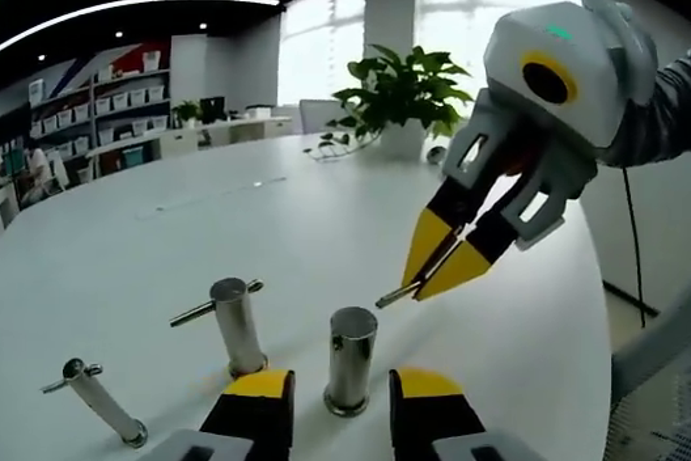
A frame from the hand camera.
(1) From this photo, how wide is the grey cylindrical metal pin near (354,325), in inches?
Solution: 0.7 inches
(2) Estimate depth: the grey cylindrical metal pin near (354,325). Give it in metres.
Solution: 0.110 metres
